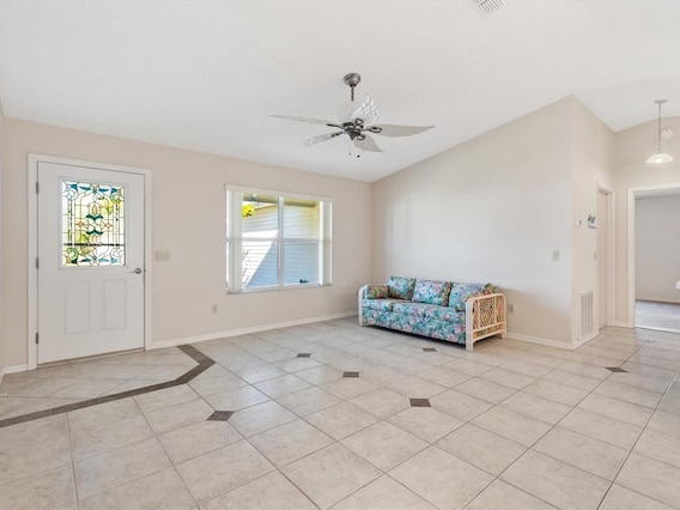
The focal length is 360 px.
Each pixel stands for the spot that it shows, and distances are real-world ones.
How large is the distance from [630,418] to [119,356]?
491 cm

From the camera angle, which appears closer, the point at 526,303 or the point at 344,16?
the point at 344,16

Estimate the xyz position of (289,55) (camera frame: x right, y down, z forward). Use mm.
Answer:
(-419, -1666, 3020)

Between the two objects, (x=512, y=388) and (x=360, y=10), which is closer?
(x=360, y=10)

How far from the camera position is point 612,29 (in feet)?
9.83

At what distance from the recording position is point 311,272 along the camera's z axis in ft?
20.3

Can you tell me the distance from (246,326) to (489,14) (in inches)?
180

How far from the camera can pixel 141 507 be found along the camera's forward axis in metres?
1.74

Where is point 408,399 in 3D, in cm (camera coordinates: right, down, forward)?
(56, 117, 290)

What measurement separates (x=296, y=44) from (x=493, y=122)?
306 centimetres

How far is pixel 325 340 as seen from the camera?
15.7 ft

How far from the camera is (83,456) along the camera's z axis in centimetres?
218

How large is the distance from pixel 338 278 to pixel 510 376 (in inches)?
137

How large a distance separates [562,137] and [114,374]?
5624mm

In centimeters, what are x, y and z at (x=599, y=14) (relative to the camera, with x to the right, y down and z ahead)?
(211, -195, 283)

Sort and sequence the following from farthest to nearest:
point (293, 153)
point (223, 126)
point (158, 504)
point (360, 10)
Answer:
point (293, 153) > point (223, 126) > point (360, 10) > point (158, 504)

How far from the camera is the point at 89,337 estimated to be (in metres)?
4.09

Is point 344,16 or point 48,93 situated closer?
point 344,16

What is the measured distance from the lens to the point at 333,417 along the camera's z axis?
8.57ft

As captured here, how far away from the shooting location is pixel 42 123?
382cm

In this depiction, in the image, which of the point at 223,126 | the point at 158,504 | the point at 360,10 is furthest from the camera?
the point at 223,126

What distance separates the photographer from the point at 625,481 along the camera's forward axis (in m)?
1.82

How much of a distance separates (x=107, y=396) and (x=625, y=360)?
5090 mm
